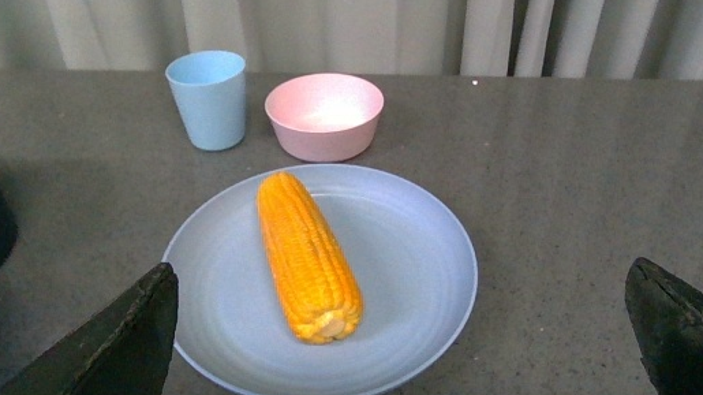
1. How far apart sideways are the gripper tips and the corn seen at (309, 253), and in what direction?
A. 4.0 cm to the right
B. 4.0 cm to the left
B
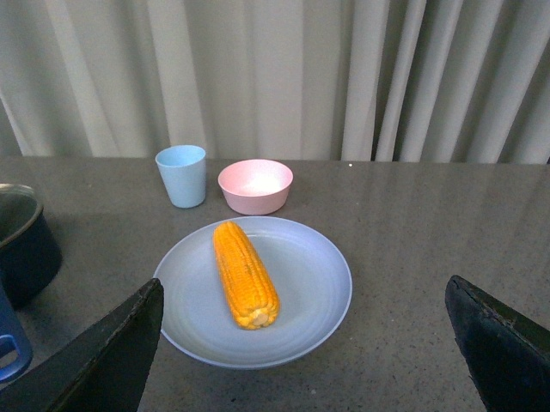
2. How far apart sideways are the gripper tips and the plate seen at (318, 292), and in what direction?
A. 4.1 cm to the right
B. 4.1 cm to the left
A
